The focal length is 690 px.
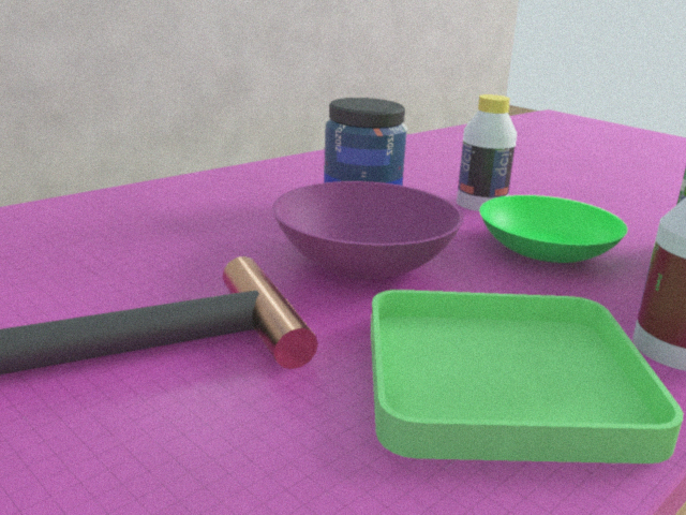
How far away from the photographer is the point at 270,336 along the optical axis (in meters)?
0.40

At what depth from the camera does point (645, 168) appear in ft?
2.85

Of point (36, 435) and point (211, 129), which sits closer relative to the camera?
point (36, 435)

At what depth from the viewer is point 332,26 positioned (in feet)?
3.15

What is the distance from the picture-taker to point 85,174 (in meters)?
0.79

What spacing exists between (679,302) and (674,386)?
51 millimetres

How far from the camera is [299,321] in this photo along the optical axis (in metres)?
0.41

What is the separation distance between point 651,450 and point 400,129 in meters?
0.37

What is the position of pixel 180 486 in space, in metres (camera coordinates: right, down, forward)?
(-0.072, 0.102, 0.312)

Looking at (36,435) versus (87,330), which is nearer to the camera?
(36,435)

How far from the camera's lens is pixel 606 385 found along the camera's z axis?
0.39 m

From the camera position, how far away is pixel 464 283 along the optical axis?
20.57 inches

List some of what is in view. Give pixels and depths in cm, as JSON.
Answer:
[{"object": "bowl", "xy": [552, 226], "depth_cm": 62.7}, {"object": "jar", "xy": [364, 141], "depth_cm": 60.0}]

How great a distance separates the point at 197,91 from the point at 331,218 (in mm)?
351

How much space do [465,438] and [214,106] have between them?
0.65 meters

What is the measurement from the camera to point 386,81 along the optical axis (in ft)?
3.50

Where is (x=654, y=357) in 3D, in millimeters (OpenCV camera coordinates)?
(198, 64, 426)
